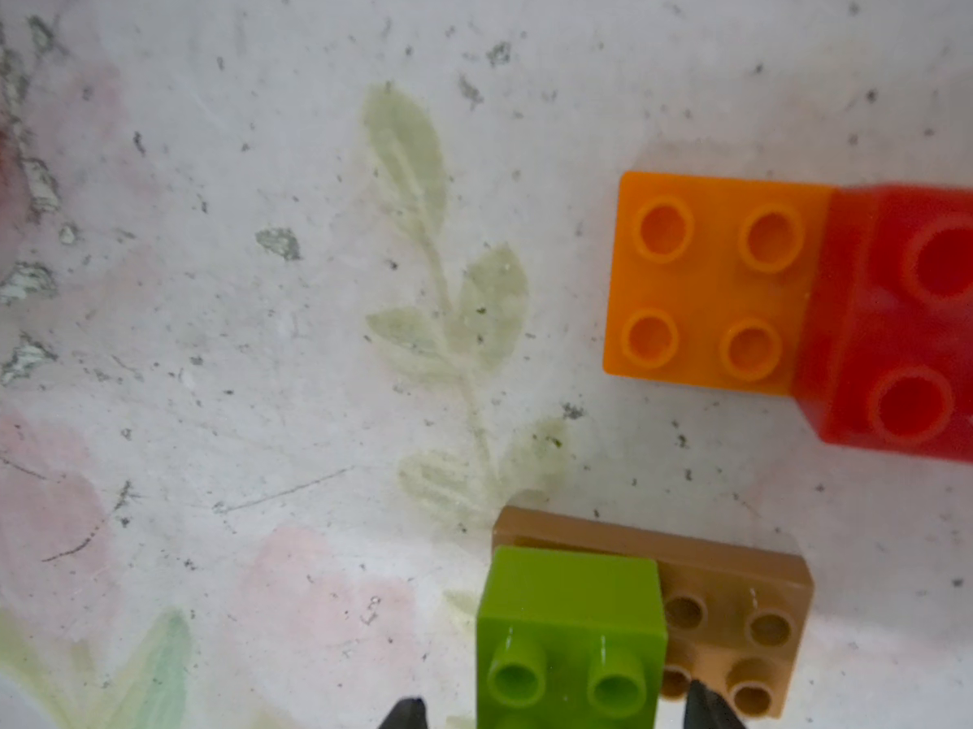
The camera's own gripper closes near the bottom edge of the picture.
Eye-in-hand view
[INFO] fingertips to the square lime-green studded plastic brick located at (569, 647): 16 mm
